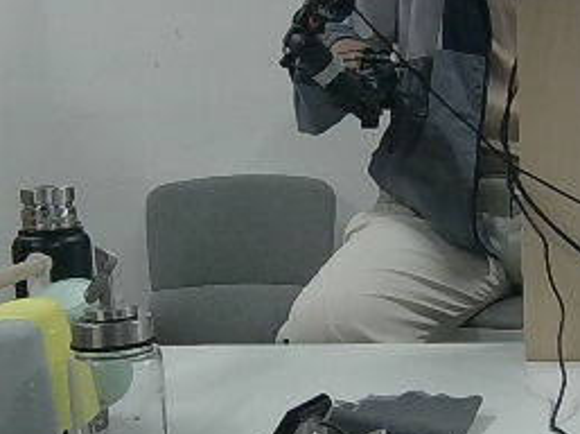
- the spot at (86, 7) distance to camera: 2.53 m.
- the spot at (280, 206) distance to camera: 2.34 m.
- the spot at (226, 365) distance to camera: 1.19 m.
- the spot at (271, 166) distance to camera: 2.49 m.
